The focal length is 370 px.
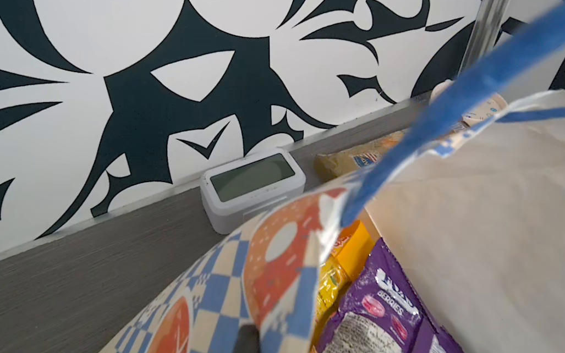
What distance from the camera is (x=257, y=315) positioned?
0.095 meters

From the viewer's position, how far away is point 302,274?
8.8 cm

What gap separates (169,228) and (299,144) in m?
0.283

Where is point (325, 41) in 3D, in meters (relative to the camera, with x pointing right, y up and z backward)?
(0.070, 0.209, -0.596)

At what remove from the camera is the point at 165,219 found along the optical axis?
1.657 feet

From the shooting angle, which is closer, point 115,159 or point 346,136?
point 115,159

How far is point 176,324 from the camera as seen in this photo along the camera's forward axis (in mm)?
123

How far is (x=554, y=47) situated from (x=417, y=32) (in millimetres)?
696

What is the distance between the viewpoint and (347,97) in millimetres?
699

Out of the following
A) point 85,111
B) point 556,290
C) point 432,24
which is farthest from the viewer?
point 432,24

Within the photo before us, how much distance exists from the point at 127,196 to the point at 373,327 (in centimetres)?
41.0

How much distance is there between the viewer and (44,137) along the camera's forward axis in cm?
43.5

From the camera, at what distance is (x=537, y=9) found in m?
0.706

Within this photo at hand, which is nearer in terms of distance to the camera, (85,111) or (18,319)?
(18,319)

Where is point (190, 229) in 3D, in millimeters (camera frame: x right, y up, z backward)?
(-125, -65, -496)

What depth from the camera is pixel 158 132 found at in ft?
1.698

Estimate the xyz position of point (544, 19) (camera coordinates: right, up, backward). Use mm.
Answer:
(57, 32, -82)

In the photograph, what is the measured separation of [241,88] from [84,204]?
0.280m

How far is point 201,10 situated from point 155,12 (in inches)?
2.33

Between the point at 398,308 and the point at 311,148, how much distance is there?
0.375 meters

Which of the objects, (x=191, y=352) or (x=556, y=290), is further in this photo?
(x=556, y=290)

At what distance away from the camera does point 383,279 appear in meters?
0.297

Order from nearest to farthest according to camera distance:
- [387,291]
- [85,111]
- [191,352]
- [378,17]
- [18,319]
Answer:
[191,352] < [387,291] < [18,319] < [85,111] < [378,17]
